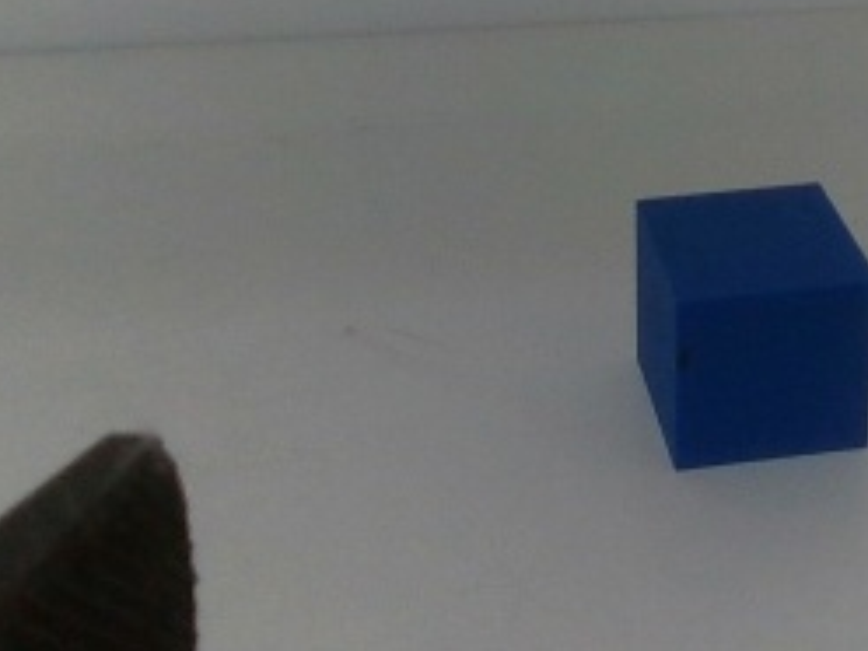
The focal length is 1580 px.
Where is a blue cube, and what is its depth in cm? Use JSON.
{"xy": [757, 281], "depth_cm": 38.2}
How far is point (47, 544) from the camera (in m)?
0.095
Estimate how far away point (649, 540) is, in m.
0.378
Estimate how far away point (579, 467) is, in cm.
40.3
